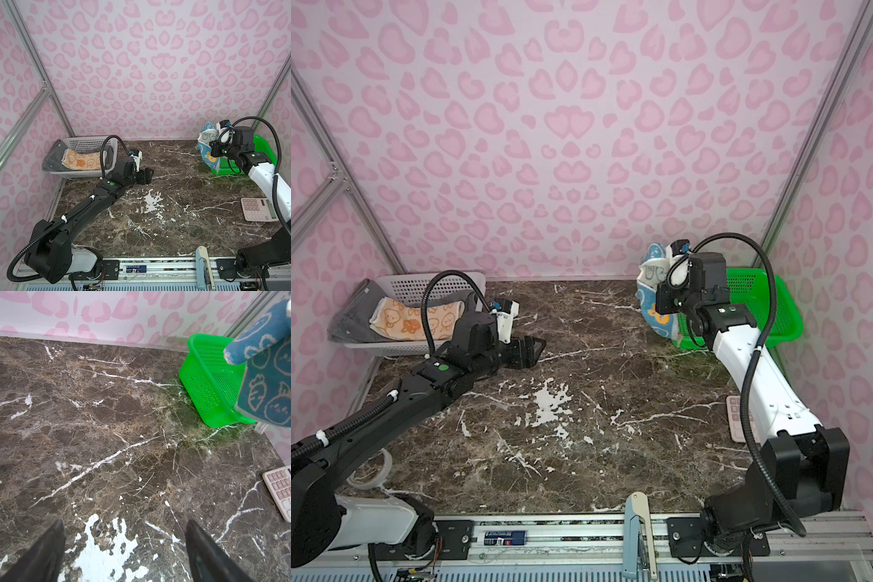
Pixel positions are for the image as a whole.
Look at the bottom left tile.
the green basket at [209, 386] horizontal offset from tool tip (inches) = right 8
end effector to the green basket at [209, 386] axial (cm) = 34
